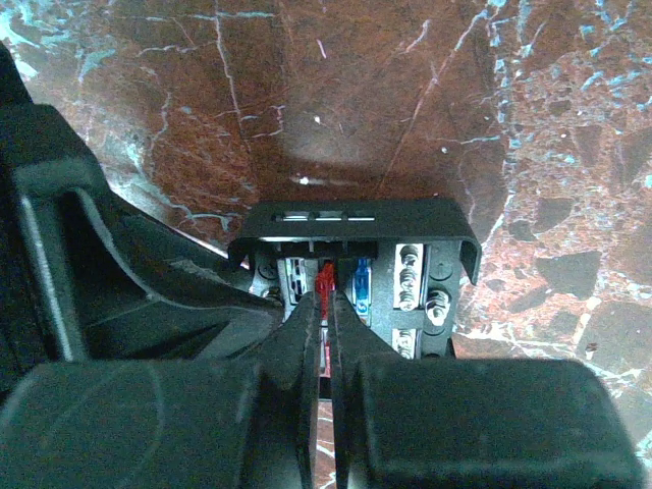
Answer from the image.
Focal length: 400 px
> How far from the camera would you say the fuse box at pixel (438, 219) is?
14.2 centimetres
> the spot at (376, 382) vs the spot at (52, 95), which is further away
the spot at (52, 95)
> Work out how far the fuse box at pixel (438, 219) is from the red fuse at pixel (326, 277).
4.5 centimetres
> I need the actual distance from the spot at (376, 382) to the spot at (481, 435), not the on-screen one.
0.9 centimetres
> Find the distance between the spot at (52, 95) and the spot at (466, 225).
16.1 centimetres
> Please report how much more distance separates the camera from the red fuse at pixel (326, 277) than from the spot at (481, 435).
11.9 centimetres
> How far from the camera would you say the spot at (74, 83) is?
14.8 centimetres
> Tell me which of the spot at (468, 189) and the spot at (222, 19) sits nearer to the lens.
the spot at (222, 19)
